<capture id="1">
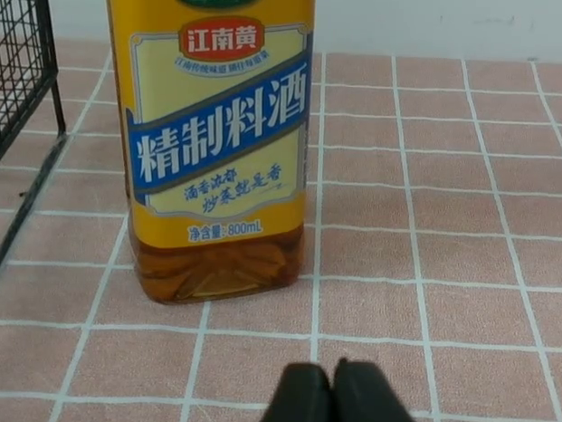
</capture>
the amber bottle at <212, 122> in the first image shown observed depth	36.4 cm
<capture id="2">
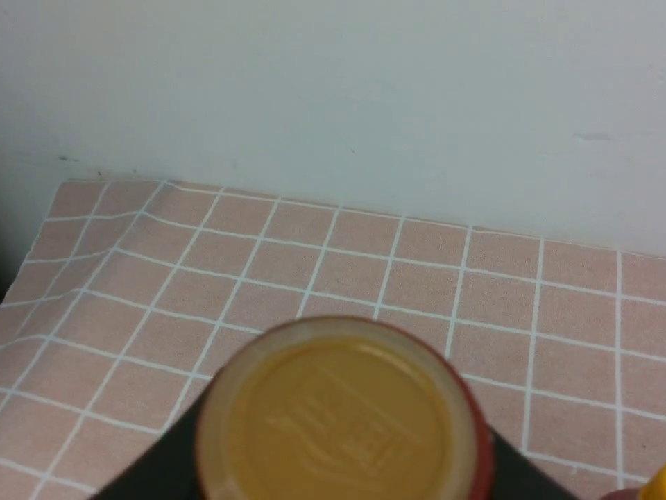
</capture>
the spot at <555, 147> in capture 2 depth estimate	39.6 cm
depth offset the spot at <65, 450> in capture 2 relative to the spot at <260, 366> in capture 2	26.2 cm
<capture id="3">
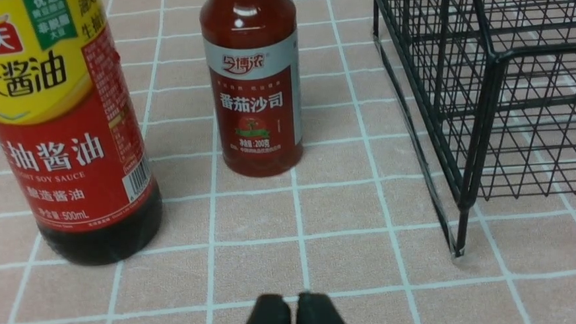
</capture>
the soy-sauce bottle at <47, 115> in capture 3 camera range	23.8 cm
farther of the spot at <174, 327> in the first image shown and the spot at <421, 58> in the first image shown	the spot at <421, 58> in the first image shown
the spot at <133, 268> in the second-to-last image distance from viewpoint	44.0 cm
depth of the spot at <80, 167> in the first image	54.8 cm
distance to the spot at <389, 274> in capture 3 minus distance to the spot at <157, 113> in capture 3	-12.3 cm
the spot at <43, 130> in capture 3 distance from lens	24.2 cm
